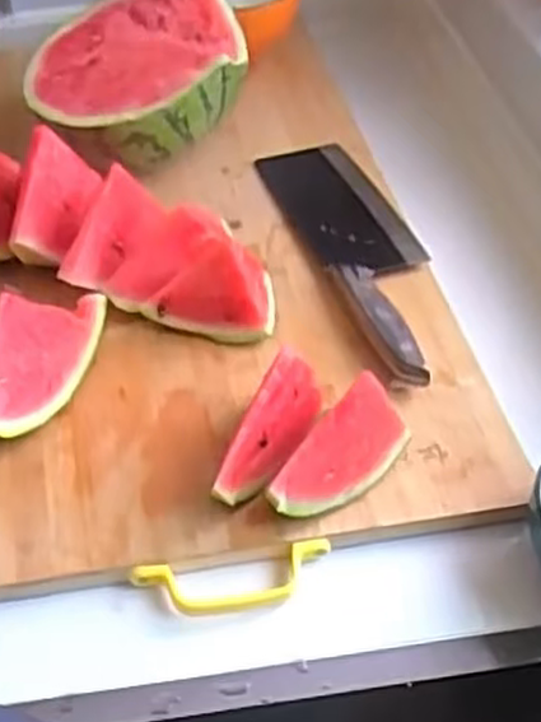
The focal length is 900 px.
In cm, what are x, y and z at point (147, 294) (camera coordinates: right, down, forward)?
(-9.0, -4.7, 65.1)

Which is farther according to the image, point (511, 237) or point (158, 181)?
point (511, 237)

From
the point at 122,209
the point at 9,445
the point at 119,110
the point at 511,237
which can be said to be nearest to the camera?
the point at 9,445

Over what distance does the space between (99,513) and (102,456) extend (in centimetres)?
4.9

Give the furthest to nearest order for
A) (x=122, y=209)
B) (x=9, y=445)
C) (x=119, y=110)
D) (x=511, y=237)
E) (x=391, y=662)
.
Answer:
(x=511, y=237)
(x=119, y=110)
(x=122, y=209)
(x=9, y=445)
(x=391, y=662)

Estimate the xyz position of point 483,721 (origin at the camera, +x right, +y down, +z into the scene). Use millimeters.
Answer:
(131, 223, 551)

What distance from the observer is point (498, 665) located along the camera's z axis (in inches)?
20.67

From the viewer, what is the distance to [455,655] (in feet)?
1.72

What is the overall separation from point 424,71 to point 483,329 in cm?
30.2

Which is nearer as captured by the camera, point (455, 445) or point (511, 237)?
point (455, 445)

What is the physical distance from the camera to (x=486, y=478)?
0.59 metres

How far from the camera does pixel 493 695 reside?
53.8cm

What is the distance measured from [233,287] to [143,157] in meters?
0.19

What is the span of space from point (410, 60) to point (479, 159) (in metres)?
0.14

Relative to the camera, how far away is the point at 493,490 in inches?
22.99

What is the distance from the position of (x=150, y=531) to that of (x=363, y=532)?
0.432 feet

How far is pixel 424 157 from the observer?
1135mm

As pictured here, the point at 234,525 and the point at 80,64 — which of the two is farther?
the point at 80,64

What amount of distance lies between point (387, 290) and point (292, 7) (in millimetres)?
341

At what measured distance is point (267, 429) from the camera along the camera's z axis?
1.793ft

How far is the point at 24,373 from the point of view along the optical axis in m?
0.58

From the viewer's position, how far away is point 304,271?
0.72 m

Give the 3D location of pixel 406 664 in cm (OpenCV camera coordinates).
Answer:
(7.9, 17.6, 51.7)
